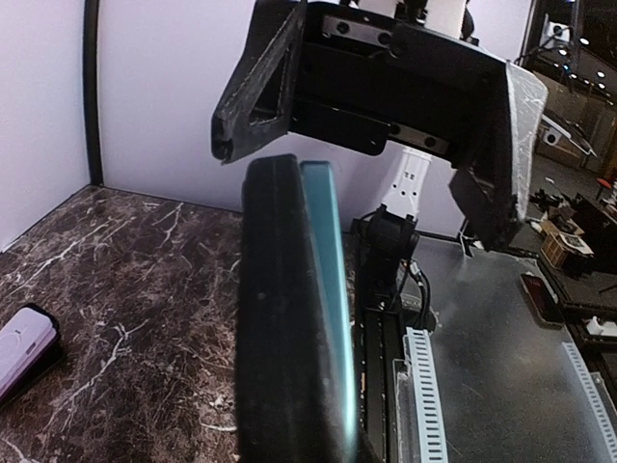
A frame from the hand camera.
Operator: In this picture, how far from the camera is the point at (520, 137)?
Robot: about 9 cm
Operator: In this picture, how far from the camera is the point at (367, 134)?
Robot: about 15 cm
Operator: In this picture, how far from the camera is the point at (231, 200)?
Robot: about 82 cm
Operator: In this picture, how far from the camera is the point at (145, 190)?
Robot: about 84 cm
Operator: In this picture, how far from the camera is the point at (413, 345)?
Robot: about 48 cm
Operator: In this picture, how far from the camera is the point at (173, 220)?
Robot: about 68 cm
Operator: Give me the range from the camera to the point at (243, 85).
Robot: about 9 cm
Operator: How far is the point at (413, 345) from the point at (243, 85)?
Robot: about 49 cm
